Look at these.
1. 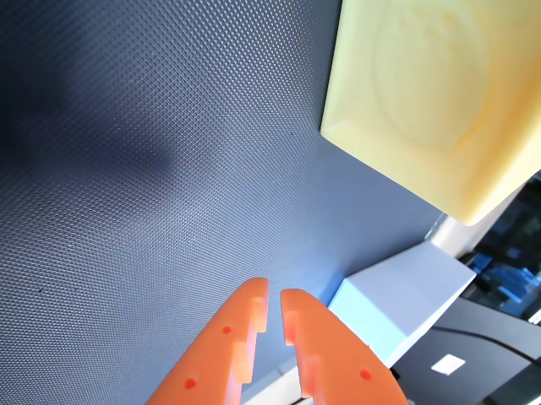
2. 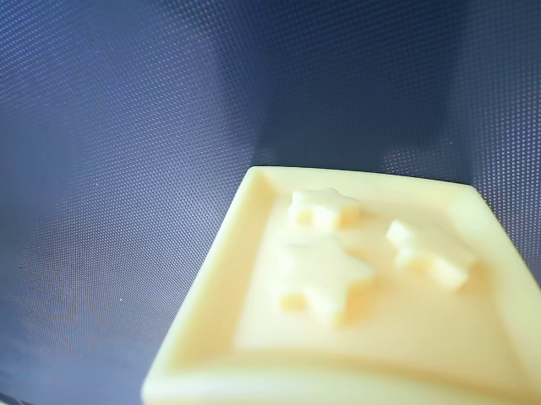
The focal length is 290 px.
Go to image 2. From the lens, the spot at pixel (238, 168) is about 149 mm away.
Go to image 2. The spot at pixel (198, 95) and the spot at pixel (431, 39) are 99 mm apart.
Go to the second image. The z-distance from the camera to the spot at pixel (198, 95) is 134 mm.
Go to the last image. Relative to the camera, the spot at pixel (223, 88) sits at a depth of 132 mm.
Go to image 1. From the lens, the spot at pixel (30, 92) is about 94 mm away.
